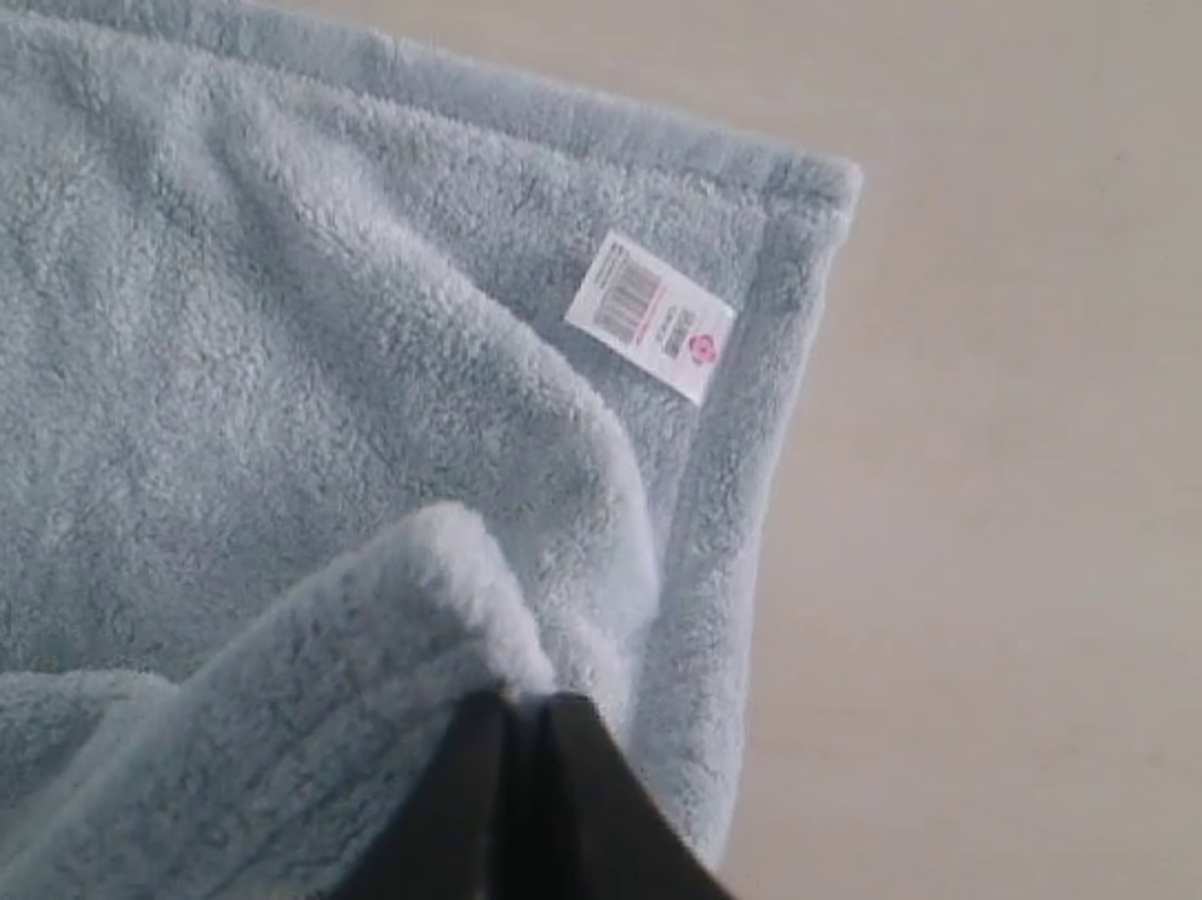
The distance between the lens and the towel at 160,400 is 11.8 inches.
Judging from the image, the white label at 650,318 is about 1.8 inches long.
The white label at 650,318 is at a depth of 12.5 inches.
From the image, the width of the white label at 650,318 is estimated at 1.2 inches.
